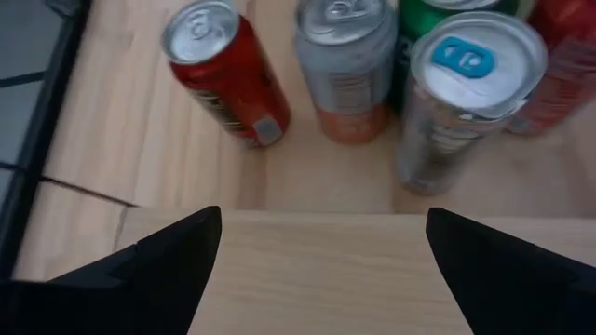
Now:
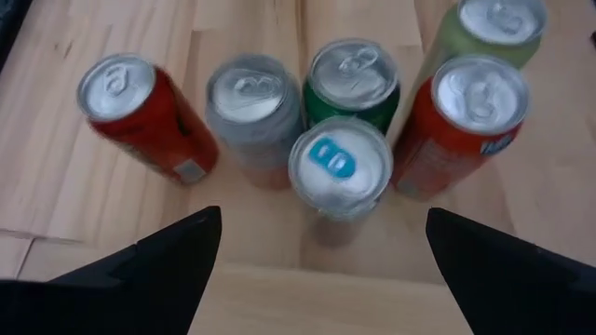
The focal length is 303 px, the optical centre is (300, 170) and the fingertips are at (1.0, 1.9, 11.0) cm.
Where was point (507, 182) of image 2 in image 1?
out of view
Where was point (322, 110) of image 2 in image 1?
[426, 24]
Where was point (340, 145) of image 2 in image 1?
[470, 42]
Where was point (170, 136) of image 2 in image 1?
[251, 84]
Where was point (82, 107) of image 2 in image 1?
[167, 53]
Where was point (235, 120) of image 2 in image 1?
[329, 43]
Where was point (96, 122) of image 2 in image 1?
[181, 66]
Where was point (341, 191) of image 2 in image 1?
[480, 91]
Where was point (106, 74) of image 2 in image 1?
[190, 20]
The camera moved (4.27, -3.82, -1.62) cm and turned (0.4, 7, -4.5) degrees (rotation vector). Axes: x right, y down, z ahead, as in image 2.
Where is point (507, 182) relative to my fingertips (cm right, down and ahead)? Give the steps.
In image 1: out of view, so can't triangulate
Depth: about 27.8 cm
Right of the camera: about 19.3 cm
Down from the camera: about 1.1 cm
Offset = (right, down, depth) - fingertips = (19.3, 1.1, 27.8) - (1.0, 1.9, 11.0) = (18.3, -0.8, 16.8) cm
Between the fingers? no
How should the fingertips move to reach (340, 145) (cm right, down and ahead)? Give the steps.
In image 1: (470, 42)
Lens distortion: small
With the camera's turn undone = (470, 42) rotated by (-0.4, -7, 4.5) degrees = (433, 63)
Shift in x = 433 - 340 = 93 px
Pixels from centre = 433 - 300 = 133 px
Depth = (focal length * move right - pixels from centre * move ahead) / shift = (303 * 4.27 - 133 * (-1.62)) / 93 = (1293.81 - (-215.46)) / 93 = 1509.27 / 93 = 16.2 cm
Right of the camera = (x - centre x) * depth / focal length = (340 - 300) * 16.2 / 303 = 2.1 cm
Down from the camera = (y - centre y) * depth / focal length = (145 - 170) * 16.2 / 303 = -1.3 cm
Offset = (right, down, depth) - fingertips = (2.1, -1.3, 16.2) - (1.0, 1.9, 11.0) = (1.1, -3.2, 5.2) cm
Between the fingers? no
